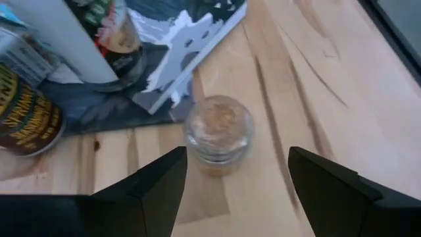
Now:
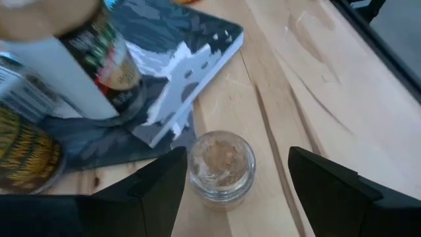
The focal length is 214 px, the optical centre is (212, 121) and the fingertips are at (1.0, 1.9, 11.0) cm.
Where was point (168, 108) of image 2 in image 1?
[168, 76]
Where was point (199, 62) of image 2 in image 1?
[200, 31]
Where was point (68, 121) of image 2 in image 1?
[67, 86]
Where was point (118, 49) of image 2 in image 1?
[118, 9]
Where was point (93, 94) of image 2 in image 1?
[92, 56]
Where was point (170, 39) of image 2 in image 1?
[171, 7]
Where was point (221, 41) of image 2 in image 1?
[223, 10]
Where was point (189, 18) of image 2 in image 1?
out of view
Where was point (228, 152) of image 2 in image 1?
[226, 114]
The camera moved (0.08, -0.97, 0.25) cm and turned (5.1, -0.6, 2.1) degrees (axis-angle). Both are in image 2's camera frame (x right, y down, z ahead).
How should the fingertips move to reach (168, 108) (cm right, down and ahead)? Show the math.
Same point in image 1: (168, 76)
Lens distortion: small
Corrected for the turn = (168, 76) rotated by (-5.1, 0.6, -2.1) degrees = (170, 97)
Shift in y = 97 - 108 = -11 px
Pixels from centre = 97 - 121 = -24 px
Depth = (focal length * move down - pixels from centre * move ahead) / shift = (214 * (-0.97) - (-24) * 0.25) / (-11) = (-207.58 - (-6)) / (-11) = -201.58 / (-11) = 18.3 cm
Right of the camera = (x - centre x) * depth / focal length = (168 - 212) * 18.3 / 214 = -3.8 cm
Down from the camera = (y - centre y) * depth / focal length = (108 - 121) * 18.3 / 214 = -1.1 cm
Offset = (right, down, depth) - fingertips = (-3.8, -1.1, 18.3) - (1.0, 1.9, 11.0) = (-4.8, -3.0, 7.3) cm
Is that point where the fingertips would close? no
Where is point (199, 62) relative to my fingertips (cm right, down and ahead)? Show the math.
Same point in image 1: (200, 31)
Lens distortion: small
Corrected for the turn = (200, 31) rotated by (-5.1, 0.6, -2.1) degrees = (200, 53)
Shift in y = 53 - 62 = -9 px, too small to triangulate
Depth by eye ≈ 20.3 cm
Right of the camera = (x - centre x) * depth / focal length = (199 - 212) * 20.3 / 214 = -1.2 cm
Down from the camera = (y - centre y) * depth / focal length = (62 - 121) * 20.3 / 214 = -5.6 cm
Offset = (right, down, depth) - fingertips = (-1.2, -5.6, 20.3) - (1.0, 1.9, 11.0) = (-2.2, -7.5, 9.3) cm
Is that point where the fingertips would close? no
